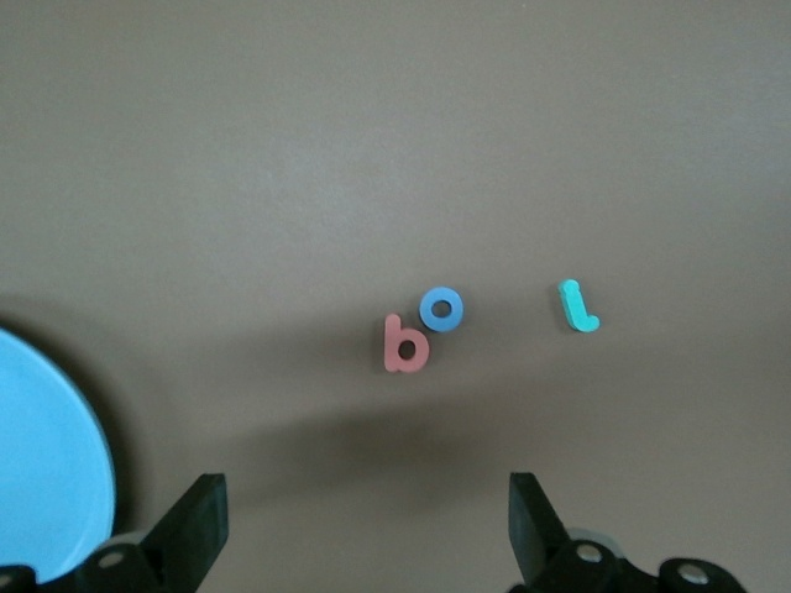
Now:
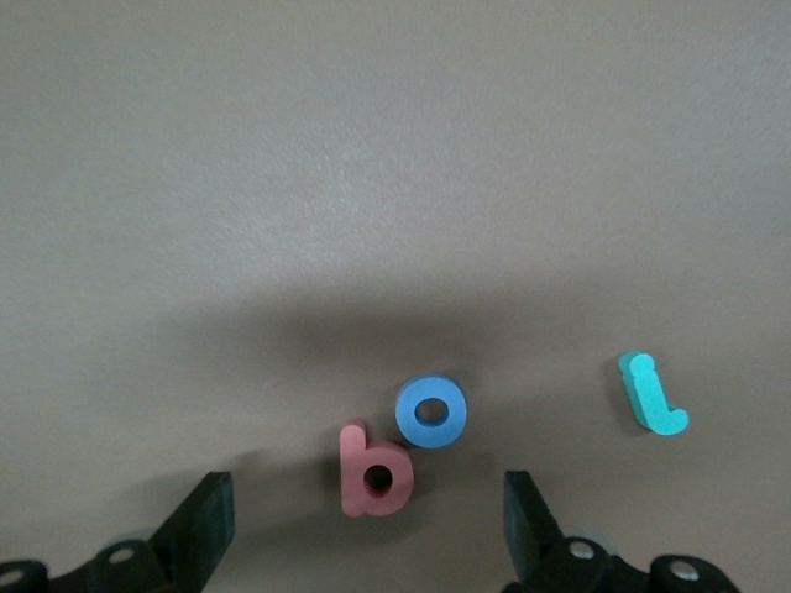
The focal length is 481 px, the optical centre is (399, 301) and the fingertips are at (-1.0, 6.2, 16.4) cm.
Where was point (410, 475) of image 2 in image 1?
[427, 347]
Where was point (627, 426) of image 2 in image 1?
[562, 327]
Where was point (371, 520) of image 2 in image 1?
[402, 375]
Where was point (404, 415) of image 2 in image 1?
[425, 310]
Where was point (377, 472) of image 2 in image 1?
[407, 344]
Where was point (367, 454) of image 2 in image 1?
[401, 333]
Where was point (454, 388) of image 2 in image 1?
[455, 295]
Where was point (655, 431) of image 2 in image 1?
[579, 329]
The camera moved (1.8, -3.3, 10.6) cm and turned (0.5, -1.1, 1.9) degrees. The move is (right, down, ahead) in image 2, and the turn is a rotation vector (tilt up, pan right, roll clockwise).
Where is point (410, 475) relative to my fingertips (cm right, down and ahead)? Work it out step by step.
Same point in image 1: (427, 347)
Lens distortion: small
With the camera's turn undone = (427, 347) rotated by (-0.5, 1.1, -1.9) degrees = (438, 350)
Parallax in y = 350 − 475 = -125 px
Pixels from centre = 350 − 301 = 49 px
Depth = (focal length × move down − pixels from centre × move ahead) / parallax = (481 × (-3.3) − 49 × 10.6) / (-125) = (-1587.3 − 519.4) / (-125) = -2106.7 / (-125) = 16.9 cm
Right of the camera = (x − centre x) × depth / focal length = (410 − 399) × 16.9 / 481 = 0.4 cm
Down from the camera = (y − centre y) × depth / focal length = (475 − 301) × 16.9 / 481 = 6.1 cm
Offset = (right, down, depth) − fingertips = (0.4, 6.1, 16.9) − (-1.0, 6.2, 16.4) = (1.4, -0.1, 0.5) cm
Is that point where the fingertips would close? yes
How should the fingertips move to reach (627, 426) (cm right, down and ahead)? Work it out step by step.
Same point in image 1: (562, 327)
Lens distortion: small
With the camera's turn undone = (562, 327) rotated by (-0.5, 1.1, -1.9) degrees = (573, 326)
Parallax in y = 326 − 426 = -100 px
Pixels from centre = 326 − 301 = 25 px
Depth = (focal length × move down − pixels from centre × move ahead) / parallax = (481 × (-3.3) − 25 × 10.6) / (-100) = (-1587.3 − 265) / (-100) = -1852.3 / (-100) = 18.5 cm
Right of the camera = (x − centre x) × depth / focal length = (627 − 399) × 18.5 / 481 = 8.8 cm
Down from the camera = (y − centre y) × depth / focal length = (426 − 301) × 18.5 / 481 = 4.8 cm
Offset = (right, down, depth) − fingertips = (8.8, 4.8, 18.5) − (-1.0, 6.2, 16.4) = (9.8, -1.4, 2.1) cm
Is that point where the fingertips would close? no
